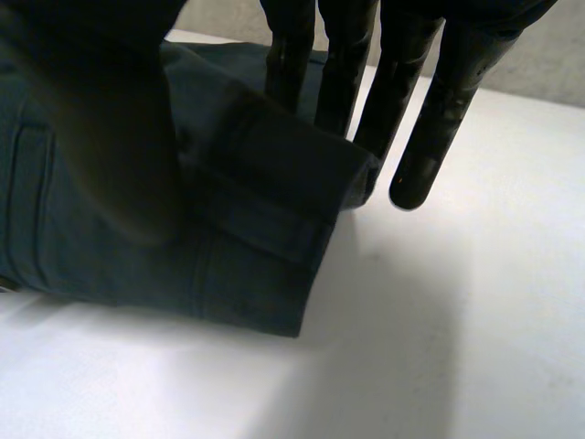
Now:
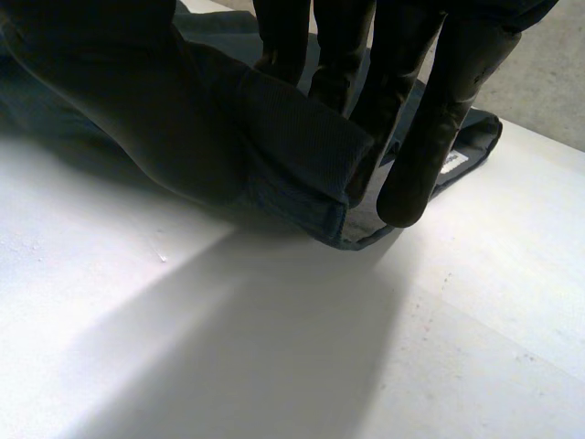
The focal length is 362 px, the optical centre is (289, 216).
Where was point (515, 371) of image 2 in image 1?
[549, 400]
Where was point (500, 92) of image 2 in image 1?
[518, 71]
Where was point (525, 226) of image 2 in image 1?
[554, 222]
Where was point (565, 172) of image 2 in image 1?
out of view
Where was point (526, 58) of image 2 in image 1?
[541, 31]
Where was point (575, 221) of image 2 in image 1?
out of view
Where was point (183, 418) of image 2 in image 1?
out of view
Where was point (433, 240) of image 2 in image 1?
[450, 257]
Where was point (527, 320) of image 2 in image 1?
[561, 335]
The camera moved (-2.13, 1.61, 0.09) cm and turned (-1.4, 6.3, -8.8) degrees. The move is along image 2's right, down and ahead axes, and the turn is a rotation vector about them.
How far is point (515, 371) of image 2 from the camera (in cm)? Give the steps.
In image 1: (549, 400)
Lens distortion: small
Without the rotation = (549, 400) rotated by (1.4, -6.3, 8.8) degrees = (463, 409)
Disparity in x = 463 - 515 = -52 px
Pixels from centre = 463 - 289 = 174 px
Depth = (focal length * move right - pixels from centre * move ahead) / disparity = (362 * (-2.13) - 174 * 0.09) / (-52) = (-771.06 - 15.66) / (-52) = -786.72 / (-52) = 15.1 cm
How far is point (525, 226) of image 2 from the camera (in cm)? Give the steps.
In image 1: (554, 222)
Lens distortion: small
Without the rotation = (554, 222) rotated by (1.4, -6.3, 8.8) degrees = (494, 248)
Disparity in x = 494 - 525 = -31 px
Pixels from centre = 494 - 289 = 205 px
Depth = (focal length * move right - pixels from centre * move ahead) / disparity = (362 * (-2.13) - 205 * 0.09) / (-31) = (-771.06 - 18.45) / (-31) = -789.51 / (-31) = 25.5 cm
